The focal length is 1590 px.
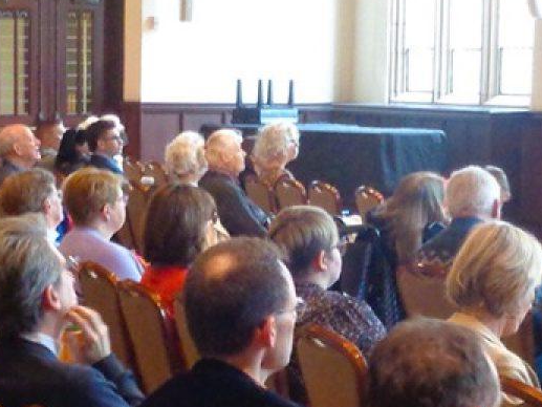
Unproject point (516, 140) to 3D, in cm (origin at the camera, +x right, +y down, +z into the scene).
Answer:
(206, -53, 1345)

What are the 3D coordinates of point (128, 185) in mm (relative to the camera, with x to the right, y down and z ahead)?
(-753, -97, 8329)

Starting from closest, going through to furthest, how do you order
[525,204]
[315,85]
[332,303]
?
[332,303], [525,204], [315,85]

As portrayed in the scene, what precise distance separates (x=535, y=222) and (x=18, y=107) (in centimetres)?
524

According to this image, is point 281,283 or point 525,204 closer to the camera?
point 281,283

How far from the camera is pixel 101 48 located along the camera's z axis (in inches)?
615

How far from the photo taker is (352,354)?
358 centimetres

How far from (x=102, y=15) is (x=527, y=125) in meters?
4.55

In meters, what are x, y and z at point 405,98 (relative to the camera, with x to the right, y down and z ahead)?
(1.32, -1.04, 15.75)

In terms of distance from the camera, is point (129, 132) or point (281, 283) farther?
point (129, 132)

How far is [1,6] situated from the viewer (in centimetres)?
1515

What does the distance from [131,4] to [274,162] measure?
7.22m

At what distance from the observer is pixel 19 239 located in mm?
3397

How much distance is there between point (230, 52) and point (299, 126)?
3.59 metres

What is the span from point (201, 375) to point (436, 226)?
10.4 ft

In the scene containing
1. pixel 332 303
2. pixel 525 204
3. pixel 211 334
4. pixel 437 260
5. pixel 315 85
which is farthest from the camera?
pixel 315 85

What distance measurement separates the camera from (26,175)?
5933 mm

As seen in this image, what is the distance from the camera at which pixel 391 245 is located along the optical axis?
5.84m

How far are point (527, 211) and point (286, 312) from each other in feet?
35.1

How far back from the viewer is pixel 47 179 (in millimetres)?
5963

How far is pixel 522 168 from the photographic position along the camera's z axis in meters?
13.4

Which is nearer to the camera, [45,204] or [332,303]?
[332,303]

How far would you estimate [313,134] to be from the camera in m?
12.0
